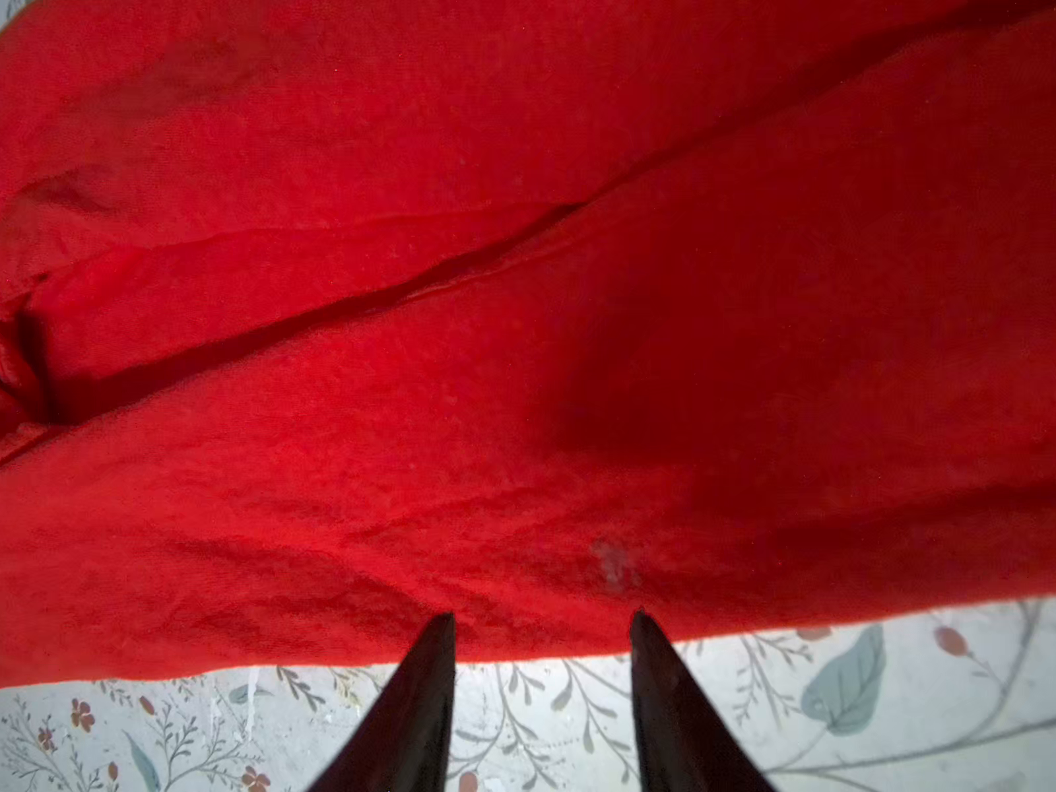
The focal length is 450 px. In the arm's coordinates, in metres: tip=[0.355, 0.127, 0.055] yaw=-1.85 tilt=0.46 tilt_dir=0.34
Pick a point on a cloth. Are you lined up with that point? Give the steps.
Cloth: pixel (536, 317)
Spot straight below the gripper: (575, 553)
Offset right in the image ≈ -0.009 m
Offset up in the image ≈ 0.065 m
Image right, in the arm's axes = (cos(yaw), sin(yaw)) = (cos(-1.85), sin(-1.85)) = (-0.276, -0.961)
Image up, in the arm's axes = (-sin(yaw), cos(yaw)) = (0.961, -0.276)
Move = offset right × image right + offset up × image up = -0.009 × (-0.276, -0.961) + 0.065 × (0.961, -0.276) = (0.065, -0.009) m
Goal = tip + move = (0.355, 0.127) + (0.065, -0.009) = (0.420, 0.118) m
Length of the move = √(0.065² + (-0.009)²) = 0.066 m
Lined up (within 0.02 m)? 0.066 ≥ 0.02, so no
